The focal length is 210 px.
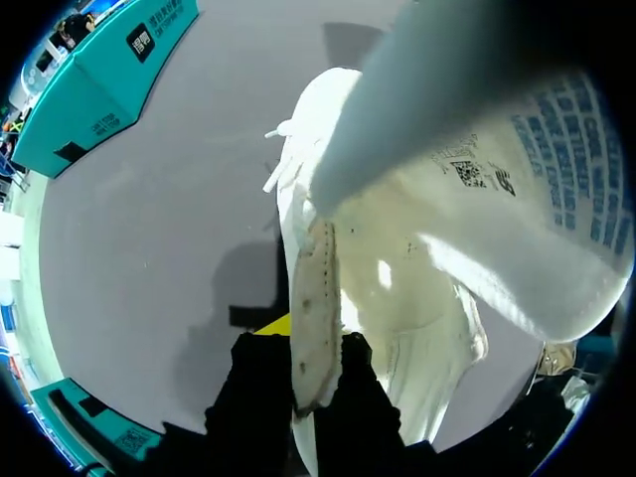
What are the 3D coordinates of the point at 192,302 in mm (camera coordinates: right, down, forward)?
(-97, 53, 146)

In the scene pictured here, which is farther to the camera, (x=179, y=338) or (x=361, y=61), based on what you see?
(x=361, y=61)

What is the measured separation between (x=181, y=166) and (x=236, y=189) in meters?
0.07

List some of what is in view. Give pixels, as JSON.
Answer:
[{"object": "shoe tongue", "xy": [312, 297]}]

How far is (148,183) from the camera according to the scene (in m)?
0.15

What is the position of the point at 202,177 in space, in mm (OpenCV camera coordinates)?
(-93, -52, 158)

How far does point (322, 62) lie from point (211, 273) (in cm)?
25.0

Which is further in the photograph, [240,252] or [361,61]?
[361,61]

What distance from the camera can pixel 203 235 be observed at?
15.2 cm

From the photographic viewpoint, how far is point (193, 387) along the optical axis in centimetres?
13.5

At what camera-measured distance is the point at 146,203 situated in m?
0.15

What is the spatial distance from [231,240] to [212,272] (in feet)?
0.10

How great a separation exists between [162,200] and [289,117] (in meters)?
0.14

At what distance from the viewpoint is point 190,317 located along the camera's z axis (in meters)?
0.14

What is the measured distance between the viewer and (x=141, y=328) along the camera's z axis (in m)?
0.14

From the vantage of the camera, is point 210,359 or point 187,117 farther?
point 187,117

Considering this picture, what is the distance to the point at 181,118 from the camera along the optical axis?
6.46 inches

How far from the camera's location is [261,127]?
0.17m
